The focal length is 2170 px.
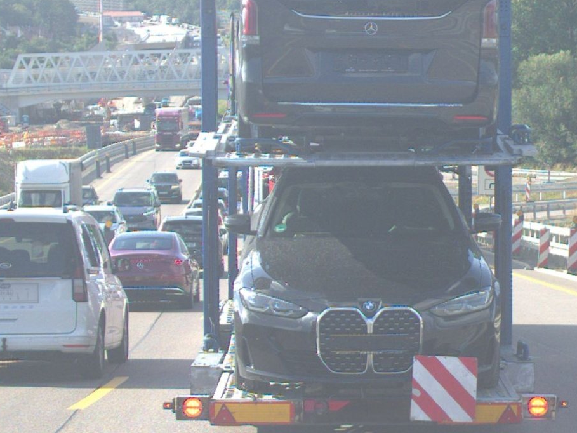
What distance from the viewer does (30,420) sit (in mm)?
18313

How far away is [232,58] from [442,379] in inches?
182

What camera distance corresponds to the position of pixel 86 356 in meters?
22.5

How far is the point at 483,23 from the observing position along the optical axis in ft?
48.5

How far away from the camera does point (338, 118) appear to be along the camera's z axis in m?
14.7

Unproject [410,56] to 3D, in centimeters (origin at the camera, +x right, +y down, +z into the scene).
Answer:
(83, -108, 1479)

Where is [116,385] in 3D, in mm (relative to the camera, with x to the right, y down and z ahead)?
(-1764, 1716, 22341)

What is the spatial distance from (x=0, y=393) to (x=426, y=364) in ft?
27.7

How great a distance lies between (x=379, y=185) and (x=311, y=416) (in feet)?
7.93

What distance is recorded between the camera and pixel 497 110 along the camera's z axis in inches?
582

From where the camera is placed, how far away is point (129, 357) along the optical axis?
2552 centimetres

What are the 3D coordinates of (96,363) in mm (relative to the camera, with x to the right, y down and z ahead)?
(-1997, 1518, 22649)

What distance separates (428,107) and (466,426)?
2.22m

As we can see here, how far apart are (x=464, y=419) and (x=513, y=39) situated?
2.67 meters

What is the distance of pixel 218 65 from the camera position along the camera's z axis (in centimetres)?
1764

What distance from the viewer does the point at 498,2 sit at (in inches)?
580

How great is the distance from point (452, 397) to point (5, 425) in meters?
5.11

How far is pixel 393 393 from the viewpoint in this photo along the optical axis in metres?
15.8
